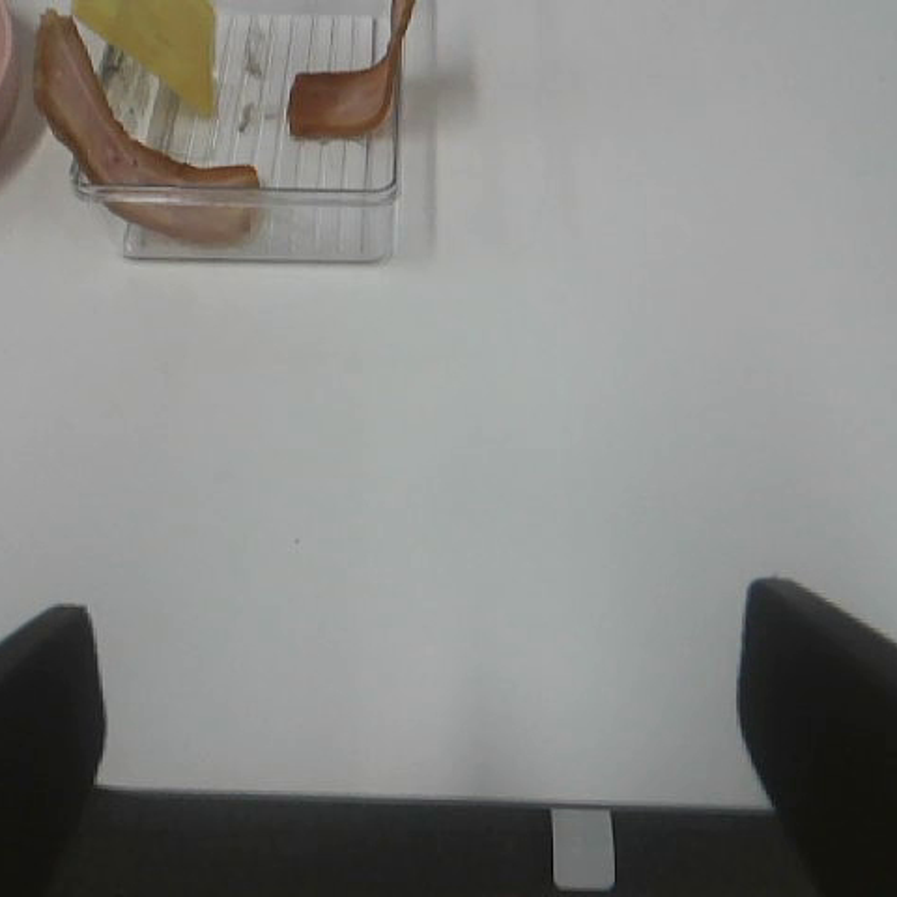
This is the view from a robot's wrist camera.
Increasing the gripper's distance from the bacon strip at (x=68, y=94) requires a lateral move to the right.
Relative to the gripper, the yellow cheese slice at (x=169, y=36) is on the left.
